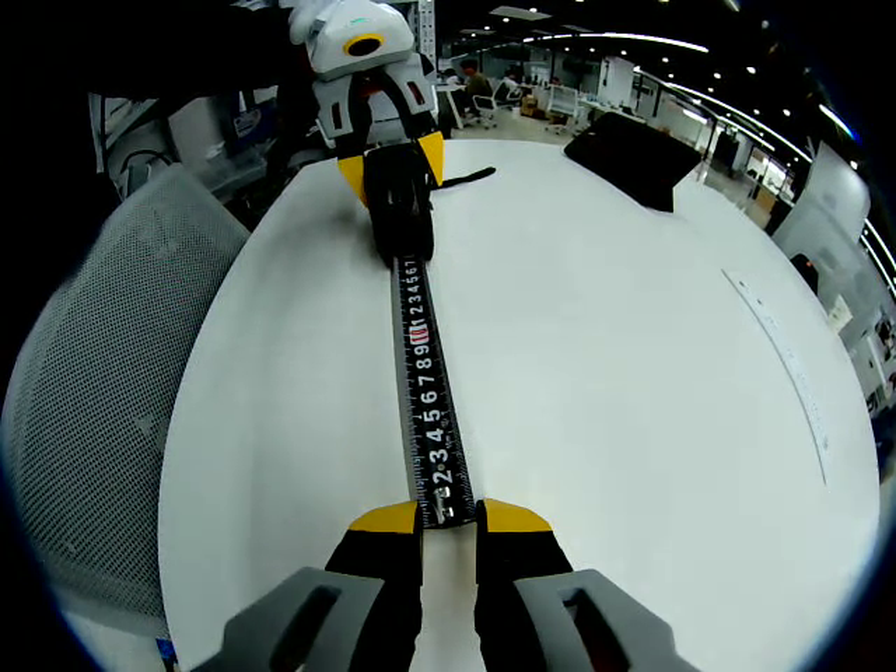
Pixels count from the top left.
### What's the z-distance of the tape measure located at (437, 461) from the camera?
~12.6 centimetres

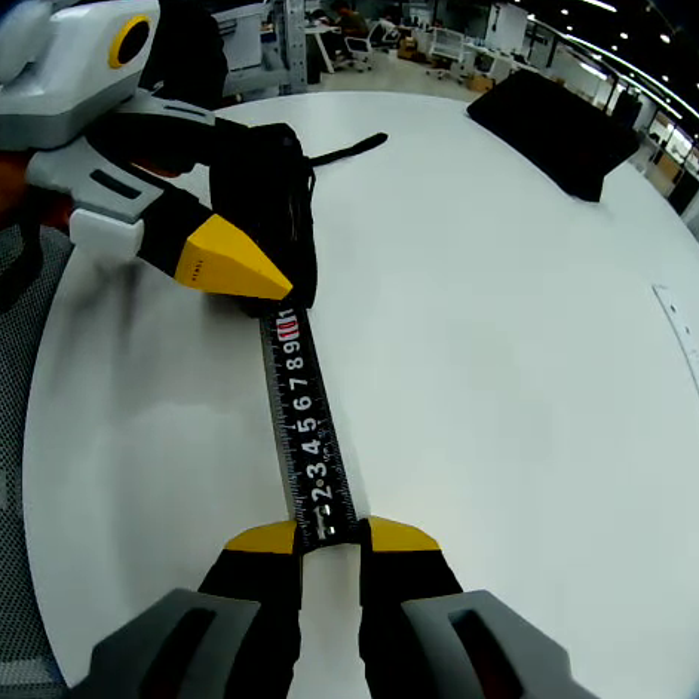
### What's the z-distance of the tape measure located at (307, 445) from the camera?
~11.8 centimetres

